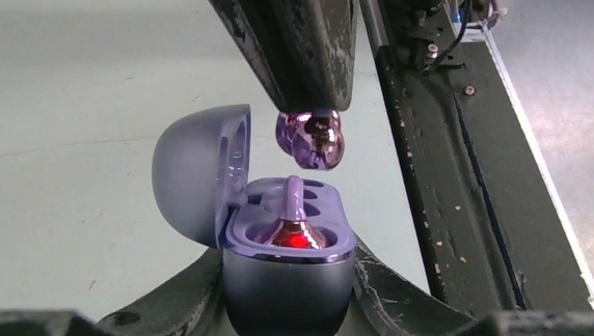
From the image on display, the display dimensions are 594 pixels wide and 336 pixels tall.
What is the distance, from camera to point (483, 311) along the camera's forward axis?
326mm

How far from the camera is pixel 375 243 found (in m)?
0.347

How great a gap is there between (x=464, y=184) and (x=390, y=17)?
0.197m

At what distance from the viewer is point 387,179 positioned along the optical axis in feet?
1.242

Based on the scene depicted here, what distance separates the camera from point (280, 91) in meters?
0.096

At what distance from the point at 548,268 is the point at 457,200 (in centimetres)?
8.6

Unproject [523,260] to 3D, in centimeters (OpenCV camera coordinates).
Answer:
(17.9, 7.3, 34.9)

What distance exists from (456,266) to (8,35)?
441mm

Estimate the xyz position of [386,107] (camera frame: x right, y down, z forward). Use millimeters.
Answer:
(85, -57, 426)

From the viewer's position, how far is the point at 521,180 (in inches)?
15.30

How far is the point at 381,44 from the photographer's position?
45.9cm

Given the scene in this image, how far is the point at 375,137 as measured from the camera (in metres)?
0.400

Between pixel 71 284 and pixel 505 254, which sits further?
pixel 505 254

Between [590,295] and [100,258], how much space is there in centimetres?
37.0

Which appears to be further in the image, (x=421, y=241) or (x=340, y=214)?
(x=421, y=241)

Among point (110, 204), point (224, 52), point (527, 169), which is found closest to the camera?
point (110, 204)

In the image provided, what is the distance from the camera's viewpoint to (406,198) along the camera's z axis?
37.1 cm

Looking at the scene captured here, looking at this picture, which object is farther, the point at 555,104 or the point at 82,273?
the point at 555,104

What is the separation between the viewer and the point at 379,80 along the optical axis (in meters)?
0.445

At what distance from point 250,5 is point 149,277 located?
0.889ft

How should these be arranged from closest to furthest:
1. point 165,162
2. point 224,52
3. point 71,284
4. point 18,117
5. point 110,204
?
point 165,162
point 71,284
point 110,204
point 18,117
point 224,52

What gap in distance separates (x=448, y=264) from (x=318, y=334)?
32.9 cm

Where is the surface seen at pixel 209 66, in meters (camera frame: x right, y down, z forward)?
(-0.082, -0.094, 0.420)
